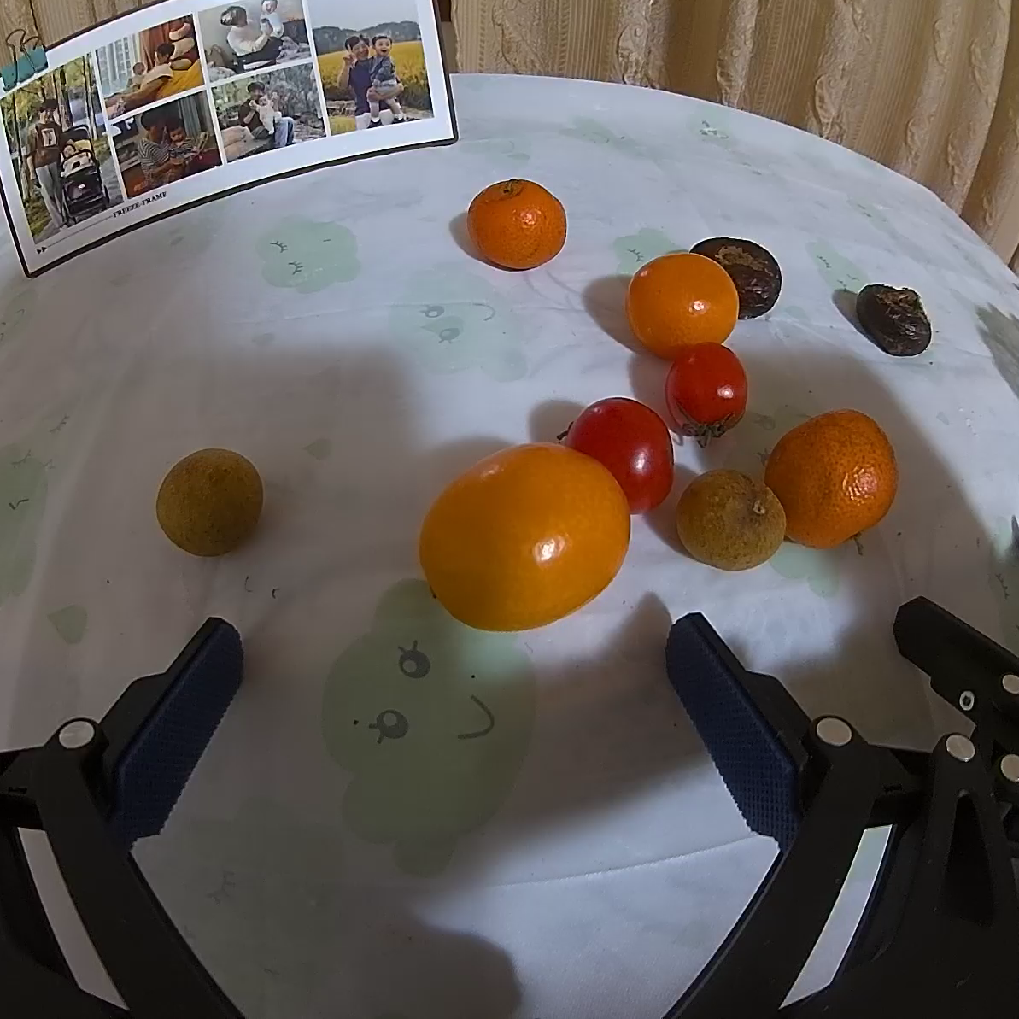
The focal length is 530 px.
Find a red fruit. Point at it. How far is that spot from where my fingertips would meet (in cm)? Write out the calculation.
Where the fingertips would meet: pixel (451, 609), depth ≈ 13.1 cm
Red fruit: pixel (621, 435), depth ≈ 11.8 cm
Forward = object depth - fingertip depth = 11.8 - 13.1 = -1.3 cm
Right of the fingertips ≈ 4.0 cm
Down from the fingertips ≈ -4.3 cm
Distance = sqrt(forward^2 + right^2 + down^2) = sqrt((-1.3)^2 + 4.0^2 + (-4.3)^2) = 6.0 cm
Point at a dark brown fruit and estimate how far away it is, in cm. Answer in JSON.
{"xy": [749, 265], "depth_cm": 17.1}
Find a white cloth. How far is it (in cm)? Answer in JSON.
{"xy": [597, 840], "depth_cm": 8.7}
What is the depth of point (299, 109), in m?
0.252
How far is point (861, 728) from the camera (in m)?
0.092
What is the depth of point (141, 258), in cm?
22.8
